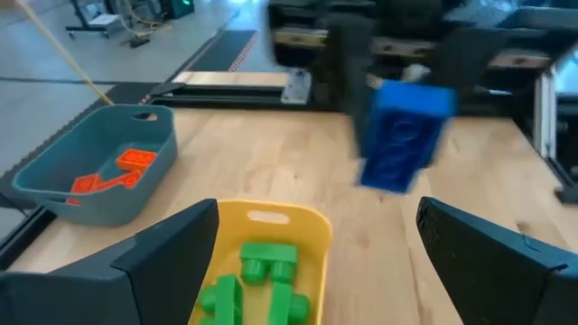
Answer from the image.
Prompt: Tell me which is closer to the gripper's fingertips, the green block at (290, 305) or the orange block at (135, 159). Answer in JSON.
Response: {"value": "green block"}

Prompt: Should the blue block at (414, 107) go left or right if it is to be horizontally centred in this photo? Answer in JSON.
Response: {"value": "left"}

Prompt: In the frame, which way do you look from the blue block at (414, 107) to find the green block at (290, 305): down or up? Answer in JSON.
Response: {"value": "down"}

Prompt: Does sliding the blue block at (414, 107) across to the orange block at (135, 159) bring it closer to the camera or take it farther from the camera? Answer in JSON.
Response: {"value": "farther"}

